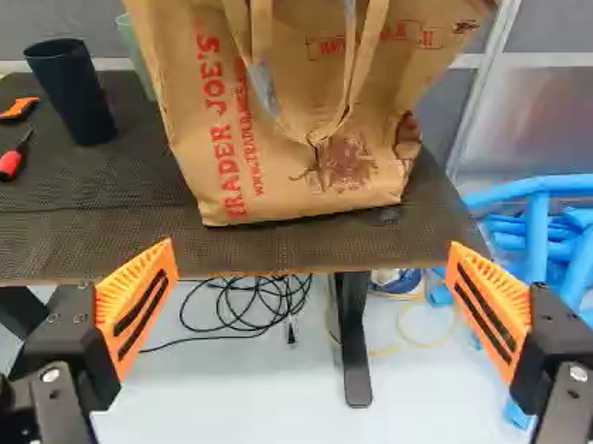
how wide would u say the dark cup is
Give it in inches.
About 3.3 inches
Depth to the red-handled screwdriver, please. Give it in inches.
About 21.4 inches
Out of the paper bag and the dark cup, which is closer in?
The paper bag
